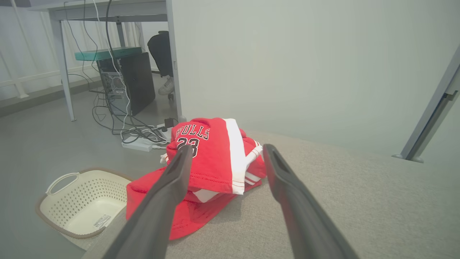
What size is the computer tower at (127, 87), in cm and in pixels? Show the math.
True size ≈ 45.3 cm
Edges: (122, 56), (132, 115)
Size in the image = √((132 - 122)² + (115 - 56)²) = 60 px
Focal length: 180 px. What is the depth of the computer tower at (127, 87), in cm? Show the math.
Distance from the camera = focal length · true size / size in the image = 180 · 45.3 / 60 = 135.9 cm
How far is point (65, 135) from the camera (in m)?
1.20
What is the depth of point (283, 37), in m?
0.62
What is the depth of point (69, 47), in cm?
191.6
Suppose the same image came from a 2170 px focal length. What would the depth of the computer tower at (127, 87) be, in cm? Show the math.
Distance from the camera = focal length · true size / size in the image = 2170 · 45.3 / 60 = 1638.3 cm
